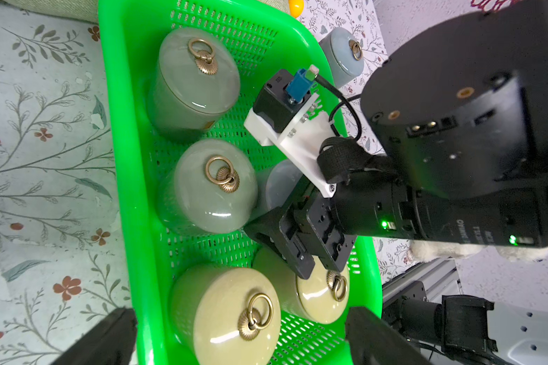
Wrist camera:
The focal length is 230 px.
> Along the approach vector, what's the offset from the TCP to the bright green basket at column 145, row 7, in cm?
18.8cm more.
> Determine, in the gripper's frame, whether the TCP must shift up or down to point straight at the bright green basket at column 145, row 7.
It's up in the gripper's frame.
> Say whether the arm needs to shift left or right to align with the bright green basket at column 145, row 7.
Left, that's it.
